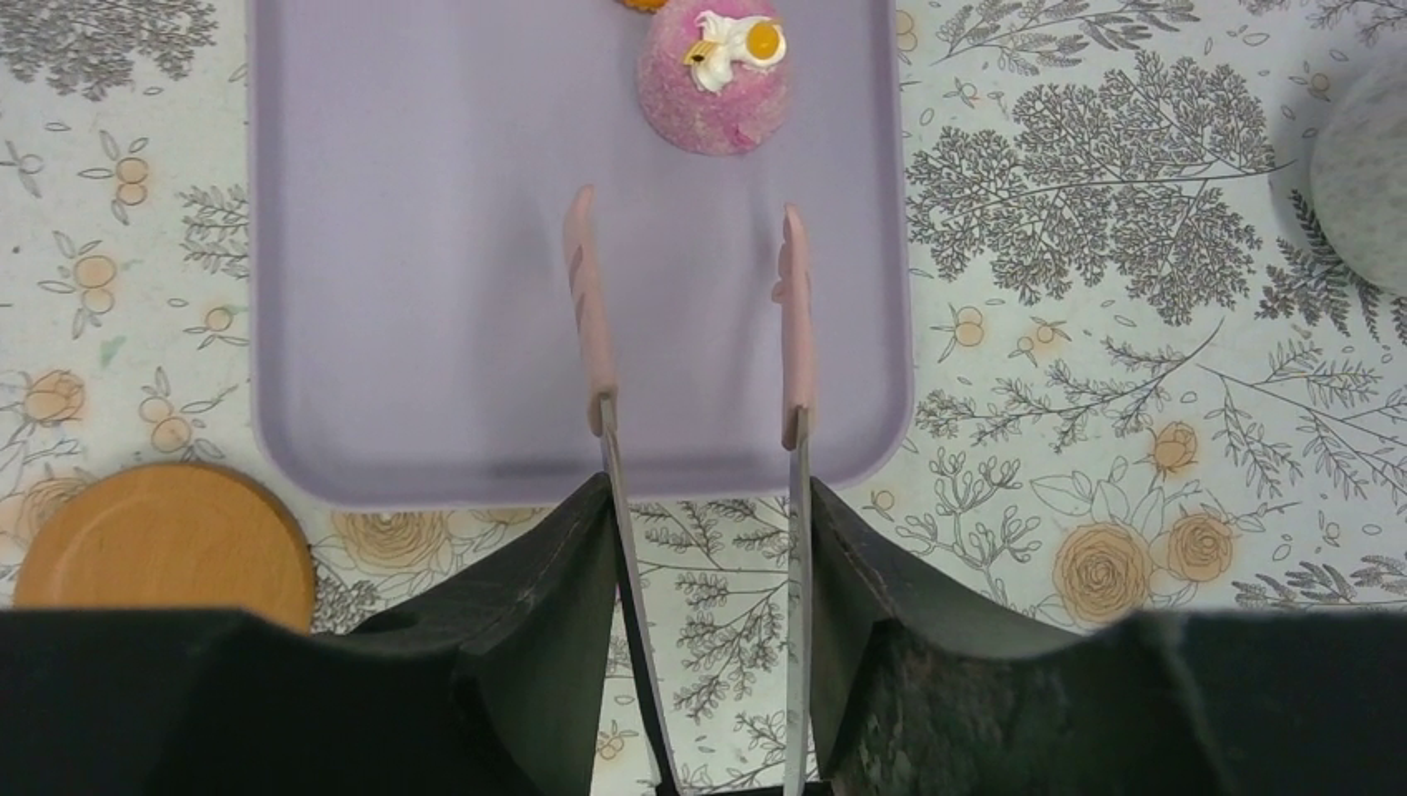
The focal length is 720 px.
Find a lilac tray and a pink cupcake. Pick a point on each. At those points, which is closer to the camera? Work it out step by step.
Lilac tray: at (442, 108), depth ≈ 25.1 cm
Pink cupcake: at (715, 65), depth ≈ 22.3 cm
Compare the depths: 22.3 < 25.1
Answer: pink cupcake
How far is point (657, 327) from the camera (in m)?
0.26
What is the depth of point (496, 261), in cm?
25.1
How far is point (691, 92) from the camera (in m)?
0.23
